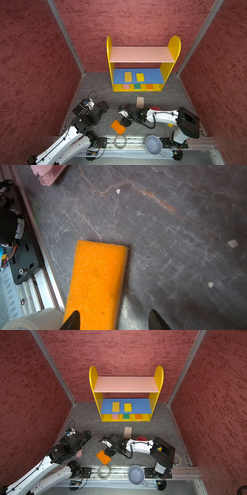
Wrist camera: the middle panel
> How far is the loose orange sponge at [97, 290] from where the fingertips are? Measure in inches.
The loose orange sponge at [97, 290] is 2.1 inches away.
